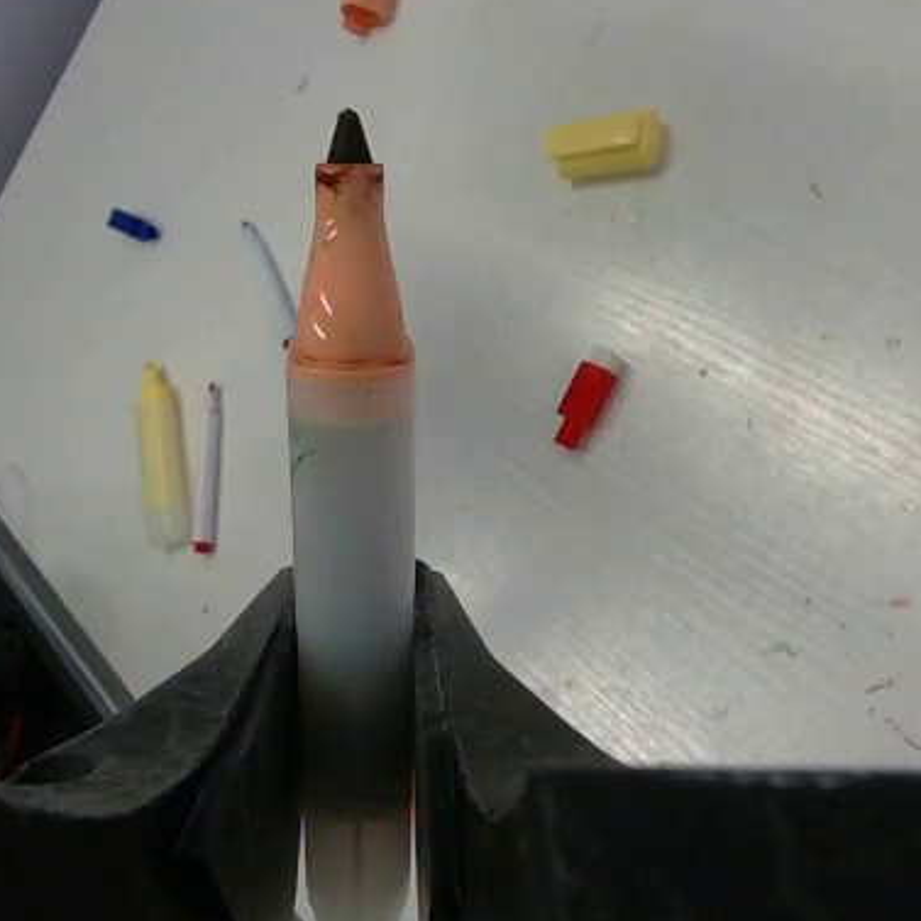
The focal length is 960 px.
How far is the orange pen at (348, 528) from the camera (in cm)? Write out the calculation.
Real size ≈ 1.4 cm
Endpoints: (294, 528), (414, 528)
Size in pixels = 414 - 294 = 120 px
Depth = focal length · real size / size in pixels = 960 · 1.4 / 120 = 11.2 cm
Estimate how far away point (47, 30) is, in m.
0.666
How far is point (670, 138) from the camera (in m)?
0.380
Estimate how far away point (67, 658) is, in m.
0.515
